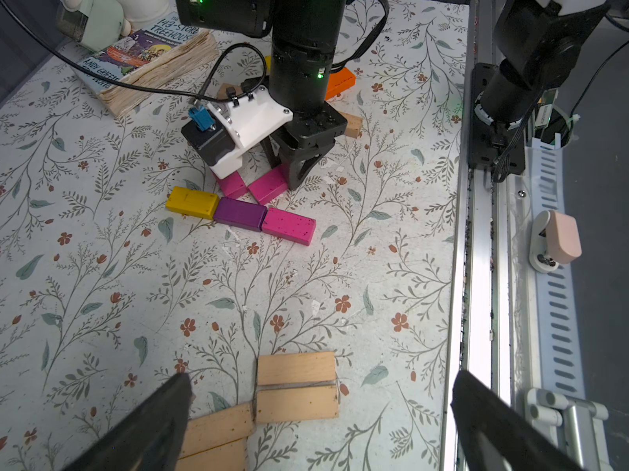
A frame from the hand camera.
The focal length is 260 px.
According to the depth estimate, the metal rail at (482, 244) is 31.3 cm from the camera.
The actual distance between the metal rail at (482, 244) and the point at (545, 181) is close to 13.2 cm.
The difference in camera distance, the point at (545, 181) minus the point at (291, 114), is 9.0 cm.
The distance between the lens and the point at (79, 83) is 44.2 cm.
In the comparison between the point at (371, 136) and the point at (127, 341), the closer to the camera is the point at (127, 341).
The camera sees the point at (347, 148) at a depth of 37.4 cm.
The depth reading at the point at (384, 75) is 43.2 cm.
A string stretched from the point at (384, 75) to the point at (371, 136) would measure 12.7 cm.
